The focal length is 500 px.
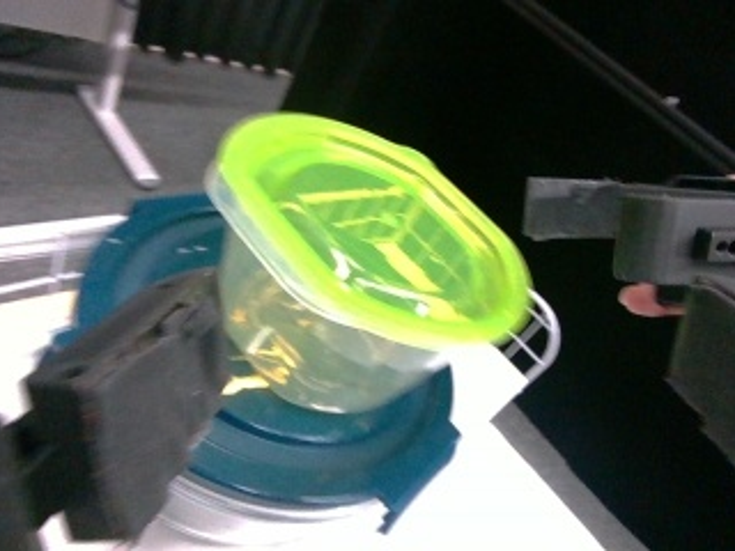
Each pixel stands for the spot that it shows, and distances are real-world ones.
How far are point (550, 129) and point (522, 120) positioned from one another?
0.076 m

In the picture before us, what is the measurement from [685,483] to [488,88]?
1.078m

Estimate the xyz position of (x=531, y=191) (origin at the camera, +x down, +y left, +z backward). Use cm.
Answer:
(-3.5, -6.8, -20.1)

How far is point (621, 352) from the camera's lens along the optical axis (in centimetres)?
115.1

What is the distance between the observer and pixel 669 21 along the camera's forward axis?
38.45 inches

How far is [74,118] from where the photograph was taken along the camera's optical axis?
1645mm

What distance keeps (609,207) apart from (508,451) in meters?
0.459

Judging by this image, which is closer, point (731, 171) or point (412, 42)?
point (731, 171)

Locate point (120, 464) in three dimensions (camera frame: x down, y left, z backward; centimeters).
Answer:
(2.3, 3.0, -6.3)

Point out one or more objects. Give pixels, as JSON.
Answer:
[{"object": "tub", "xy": [361, 269]}]

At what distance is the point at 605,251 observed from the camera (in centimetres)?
114.1

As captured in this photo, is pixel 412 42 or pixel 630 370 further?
pixel 412 42

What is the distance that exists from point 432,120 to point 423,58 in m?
0.168

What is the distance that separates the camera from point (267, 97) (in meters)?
2.415

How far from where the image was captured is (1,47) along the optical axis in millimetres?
1739

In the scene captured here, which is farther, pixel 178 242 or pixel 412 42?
pixel 412 42

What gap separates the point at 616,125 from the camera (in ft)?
3.503

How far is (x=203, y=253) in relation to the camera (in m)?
0.204
